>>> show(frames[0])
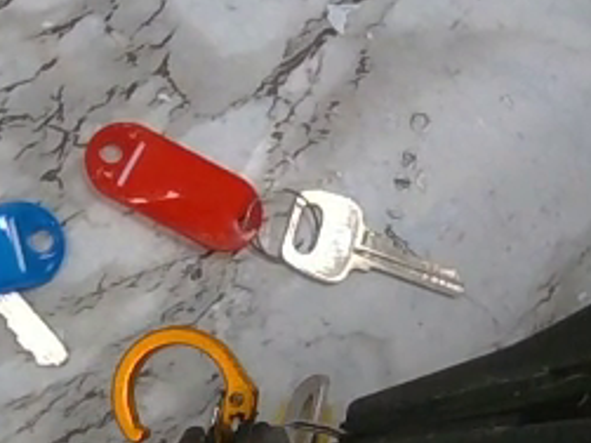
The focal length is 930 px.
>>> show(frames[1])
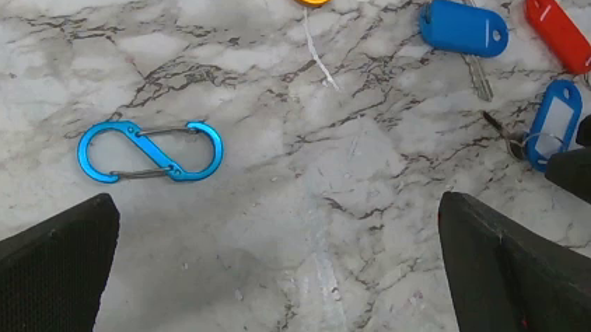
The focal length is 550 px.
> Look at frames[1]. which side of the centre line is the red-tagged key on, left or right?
Right
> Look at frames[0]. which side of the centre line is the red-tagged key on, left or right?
Left
